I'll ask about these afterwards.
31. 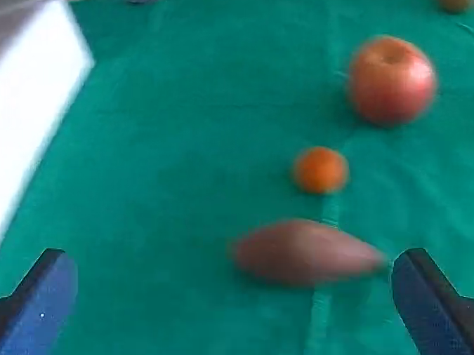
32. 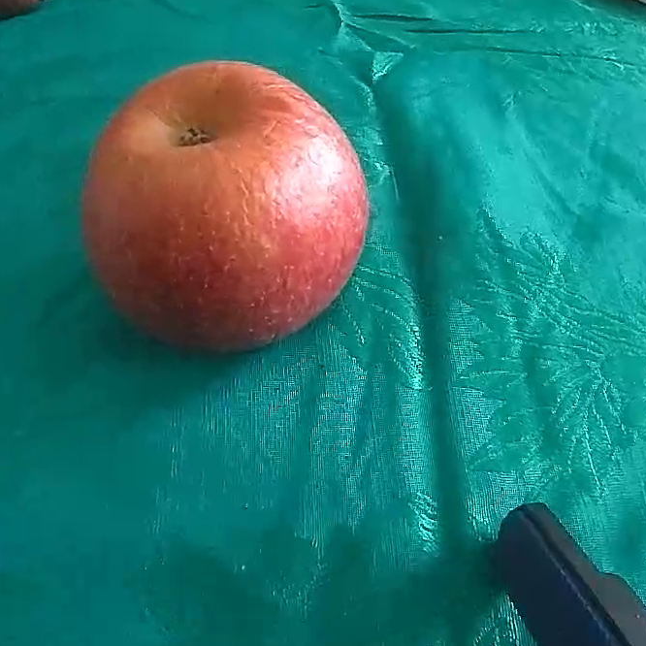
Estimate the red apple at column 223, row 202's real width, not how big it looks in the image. Approx. 6.4 centimeters
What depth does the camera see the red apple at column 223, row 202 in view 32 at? Approx. 10.9 centimeters
